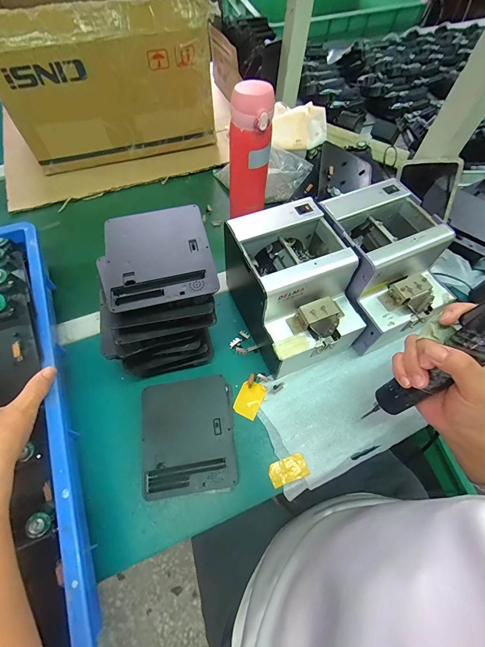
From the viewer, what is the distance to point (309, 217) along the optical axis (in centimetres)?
37.8

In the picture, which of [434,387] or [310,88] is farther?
[310,88]

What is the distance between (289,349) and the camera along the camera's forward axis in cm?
36.0

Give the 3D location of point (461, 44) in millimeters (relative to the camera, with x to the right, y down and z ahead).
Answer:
(646, -823, 876)

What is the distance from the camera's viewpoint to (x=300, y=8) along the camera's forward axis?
1.989ft

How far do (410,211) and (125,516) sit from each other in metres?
0.529

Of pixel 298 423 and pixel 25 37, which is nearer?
pixel 298 423

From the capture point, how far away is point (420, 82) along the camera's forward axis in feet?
2.568

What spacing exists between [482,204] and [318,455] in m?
0.539

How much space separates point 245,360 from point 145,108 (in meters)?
0.533

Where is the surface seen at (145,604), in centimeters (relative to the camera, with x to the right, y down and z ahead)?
(-28.0, 80.9, 85.6)

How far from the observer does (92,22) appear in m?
0.466

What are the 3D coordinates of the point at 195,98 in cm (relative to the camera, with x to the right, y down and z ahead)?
(-9.4, -44.6, 58.9)

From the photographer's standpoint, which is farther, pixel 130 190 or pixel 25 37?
pixel 130 190

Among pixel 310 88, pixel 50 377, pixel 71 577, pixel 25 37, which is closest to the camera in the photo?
pixel 71 577

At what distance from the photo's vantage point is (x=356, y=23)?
3.164 ft

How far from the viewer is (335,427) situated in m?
0.394

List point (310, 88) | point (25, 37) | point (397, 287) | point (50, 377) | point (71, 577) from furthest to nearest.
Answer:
point (310, 88) → point (25, 37) → point (397, 287) → point (50, 377) → point (71, 577)

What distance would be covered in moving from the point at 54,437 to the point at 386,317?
0.413 meters

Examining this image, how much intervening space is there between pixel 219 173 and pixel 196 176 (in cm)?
5.1

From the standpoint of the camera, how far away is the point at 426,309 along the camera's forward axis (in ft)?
1.268

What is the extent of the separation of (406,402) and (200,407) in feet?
0.784

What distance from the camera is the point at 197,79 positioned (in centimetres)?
56.4
